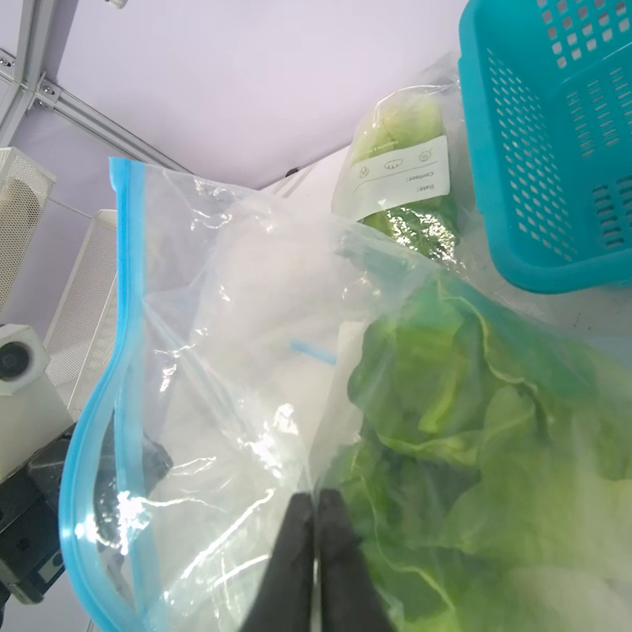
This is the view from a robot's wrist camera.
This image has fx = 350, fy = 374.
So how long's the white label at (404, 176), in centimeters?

about 9.0 cm

